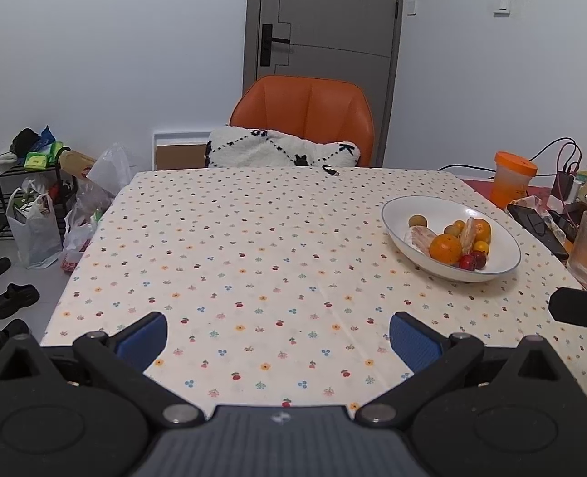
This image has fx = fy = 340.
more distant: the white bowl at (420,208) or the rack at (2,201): rack
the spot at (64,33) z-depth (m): 1.25
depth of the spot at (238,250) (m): 0.41
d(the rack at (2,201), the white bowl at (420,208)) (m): 2.27
